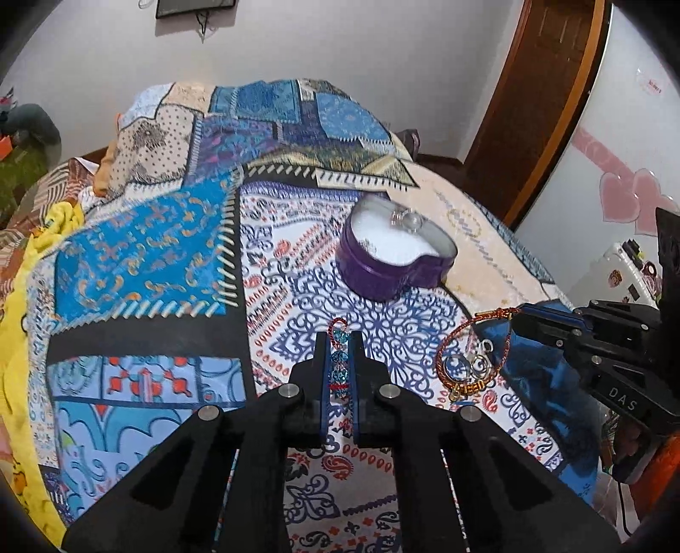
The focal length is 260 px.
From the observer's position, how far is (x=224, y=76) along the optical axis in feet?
3.160

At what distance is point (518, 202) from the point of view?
100.5cm

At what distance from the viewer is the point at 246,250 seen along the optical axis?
0.664 feet

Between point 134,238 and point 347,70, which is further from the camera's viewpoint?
point 347,70

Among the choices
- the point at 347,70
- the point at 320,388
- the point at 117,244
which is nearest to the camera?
the point at 320,388

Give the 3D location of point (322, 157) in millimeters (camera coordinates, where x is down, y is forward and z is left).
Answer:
(-146, 304, 23)

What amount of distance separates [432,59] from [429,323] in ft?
6.104

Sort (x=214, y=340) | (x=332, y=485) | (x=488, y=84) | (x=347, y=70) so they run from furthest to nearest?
1. (x=488, y=84)
2. (x=347, y=70)
3. (x=214, y=340)
4. (x=332, y=485)

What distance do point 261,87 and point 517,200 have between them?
1.172 meters

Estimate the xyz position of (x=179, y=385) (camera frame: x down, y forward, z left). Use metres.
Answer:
(0.062, 0.116, 0.090)

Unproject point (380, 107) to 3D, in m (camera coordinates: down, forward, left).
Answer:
(-1.089, 1.444, -0.257)

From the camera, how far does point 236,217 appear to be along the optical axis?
0.721 feet

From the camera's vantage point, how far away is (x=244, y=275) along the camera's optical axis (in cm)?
18.8

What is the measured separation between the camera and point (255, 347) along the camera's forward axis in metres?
0.153

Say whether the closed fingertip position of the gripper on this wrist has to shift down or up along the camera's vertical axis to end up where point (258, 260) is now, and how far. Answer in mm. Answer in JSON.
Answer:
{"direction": "up", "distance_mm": 45}

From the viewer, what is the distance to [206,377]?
0.413ft

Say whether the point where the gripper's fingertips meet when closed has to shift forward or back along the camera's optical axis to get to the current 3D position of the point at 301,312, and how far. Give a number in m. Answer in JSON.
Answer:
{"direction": "forward", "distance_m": 0.044}

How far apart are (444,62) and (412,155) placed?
79.2 centimetres

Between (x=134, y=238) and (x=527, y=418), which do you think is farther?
(x=134, y=238)

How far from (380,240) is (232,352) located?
137mm

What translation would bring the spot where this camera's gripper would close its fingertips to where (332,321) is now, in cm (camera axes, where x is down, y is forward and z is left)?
(-0.4, 4.0, 0.6)

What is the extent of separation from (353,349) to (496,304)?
173 millimetres

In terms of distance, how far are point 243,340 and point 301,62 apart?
58.90 inches

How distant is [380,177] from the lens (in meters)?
0.321

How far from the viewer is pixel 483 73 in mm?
1340

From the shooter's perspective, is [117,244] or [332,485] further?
[117,244]

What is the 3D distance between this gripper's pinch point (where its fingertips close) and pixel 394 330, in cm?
6.2
